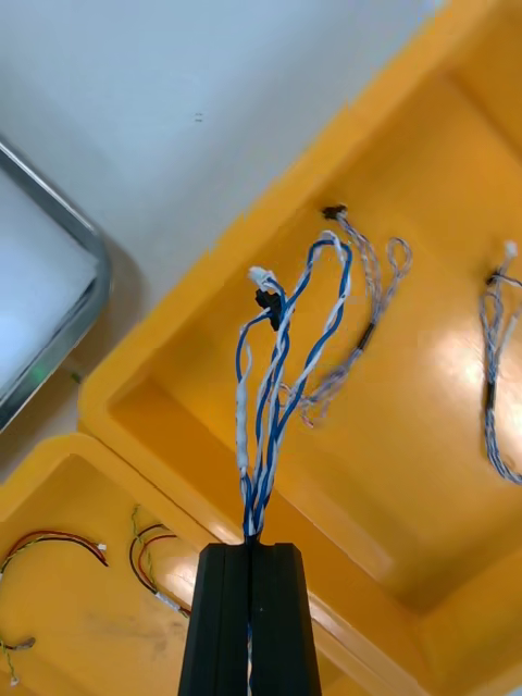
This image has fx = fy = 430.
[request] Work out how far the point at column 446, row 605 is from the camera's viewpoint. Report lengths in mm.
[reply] About 342 mm.
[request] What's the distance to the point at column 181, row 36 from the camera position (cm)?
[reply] That's 24.6 cm.
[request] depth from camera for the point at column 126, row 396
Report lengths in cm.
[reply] Approximately 26.3 cm.
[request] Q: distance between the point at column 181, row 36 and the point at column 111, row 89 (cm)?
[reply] 5.1 cm
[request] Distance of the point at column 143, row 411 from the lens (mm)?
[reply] I'd estimate 268 mm.
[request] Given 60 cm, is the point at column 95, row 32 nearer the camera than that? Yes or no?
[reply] yes
